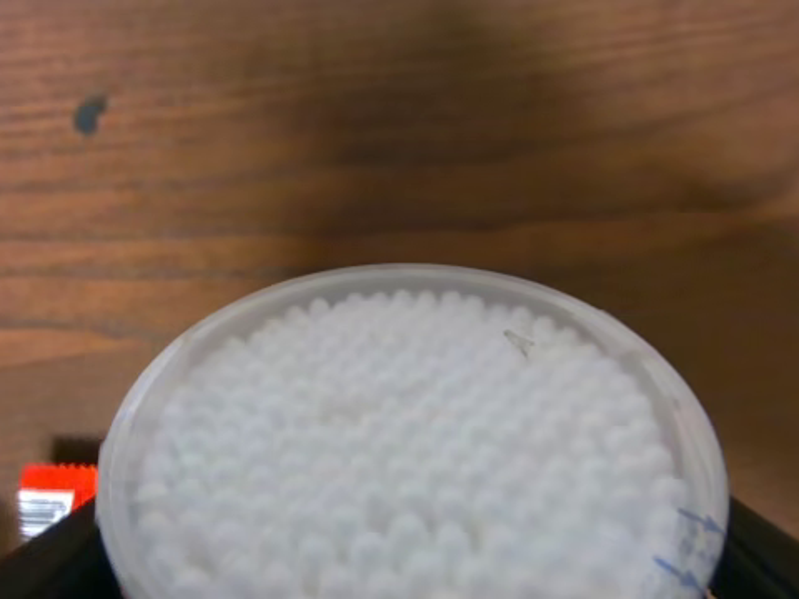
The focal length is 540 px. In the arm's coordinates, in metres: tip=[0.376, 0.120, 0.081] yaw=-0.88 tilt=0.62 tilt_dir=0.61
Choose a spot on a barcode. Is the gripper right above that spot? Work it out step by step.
Barcode: pixel (44, 504)
Going straight down, the gripper lands at: (398, 495)
Error right in the image ≈ -0.100 m
Error up in the image ≈ -0.014 m
Image right, in the arm's axes = (cos(yaw), sin(yaw)) = (cos(-0.88), sin(-0.88)) = (0.637, -0.771)
Image up, in the arm's axes = (-sin(yaw), cos(yaw)) = (0.771, 0.637)
Move = error right * image right + error up * image up = -0.100 * (0.637, -0.771) + (-0.014) * (0.771, 0.637) = (-0.074, 0.068) m
New position = tip + move = (0.376, 0.120) + (-0.074, 0.068) = (0.302, 0.188) m
Distance to move = sqrt((-0.074)^2 + 0.068^2) = 0.100 m
Lined up (within 0.02 m)? 0.100 >= 0.02, so no
